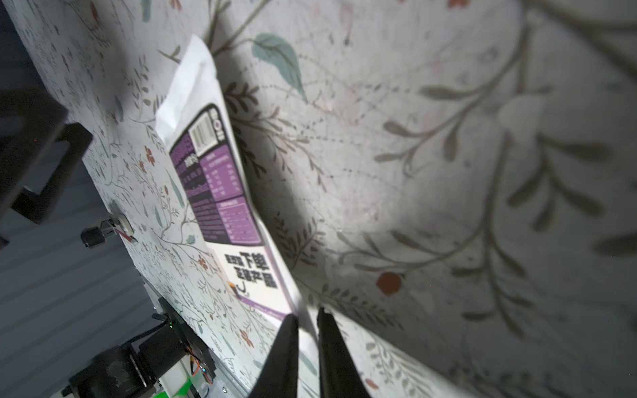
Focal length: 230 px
* **camera depth of the spot at x=475, y=387:** 2.9 inches.
* **lens-to-purple-labelled bag at x=221, y=194 distance:** 4.3 inches.
* **front-most of the spot at x=162, y=218, the spot at x=47, y=57:** The spot at x=162, y=218.
* **depth at the spot at x=176, y=265:** 11.0 inches.
